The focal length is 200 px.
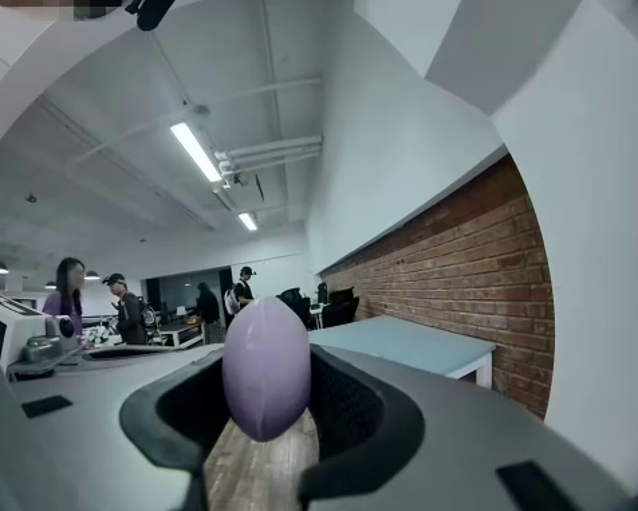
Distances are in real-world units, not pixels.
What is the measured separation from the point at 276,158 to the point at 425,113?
2036 mm

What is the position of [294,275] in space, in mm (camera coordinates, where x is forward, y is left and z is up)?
(5317, 645, -537)

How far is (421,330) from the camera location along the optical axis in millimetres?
1201

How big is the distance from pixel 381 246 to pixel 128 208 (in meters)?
4.713

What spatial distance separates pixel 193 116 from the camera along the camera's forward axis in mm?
1452

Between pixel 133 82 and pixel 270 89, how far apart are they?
4.610 feet

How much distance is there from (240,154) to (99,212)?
12.355 feet

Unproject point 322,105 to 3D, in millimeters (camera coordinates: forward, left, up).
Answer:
(1880, -95, 1601)

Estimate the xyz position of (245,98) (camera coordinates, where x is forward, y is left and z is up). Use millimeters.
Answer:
(1727, 718, 1695)

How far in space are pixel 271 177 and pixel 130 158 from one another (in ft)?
7.508

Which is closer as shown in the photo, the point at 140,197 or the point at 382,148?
the point at 382,148

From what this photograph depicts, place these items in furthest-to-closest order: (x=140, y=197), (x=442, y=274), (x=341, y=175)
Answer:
(x=140, y=197) → (x=341, y=175) → (x=442, y=274)

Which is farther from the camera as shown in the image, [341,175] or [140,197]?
[140,197]

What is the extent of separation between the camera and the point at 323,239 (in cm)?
340.4

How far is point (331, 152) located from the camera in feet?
6.676

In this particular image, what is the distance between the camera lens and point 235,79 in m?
1.519

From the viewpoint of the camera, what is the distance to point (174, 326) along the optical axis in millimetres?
3111

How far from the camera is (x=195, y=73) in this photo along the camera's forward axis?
4.190ft

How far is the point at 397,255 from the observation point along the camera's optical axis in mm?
1538

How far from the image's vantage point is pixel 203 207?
3.932 metres

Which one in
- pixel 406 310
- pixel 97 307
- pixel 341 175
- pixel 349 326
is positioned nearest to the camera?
pixel 406 310

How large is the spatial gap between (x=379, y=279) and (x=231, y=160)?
6.910 feet

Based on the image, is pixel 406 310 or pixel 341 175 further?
pixel 341 175
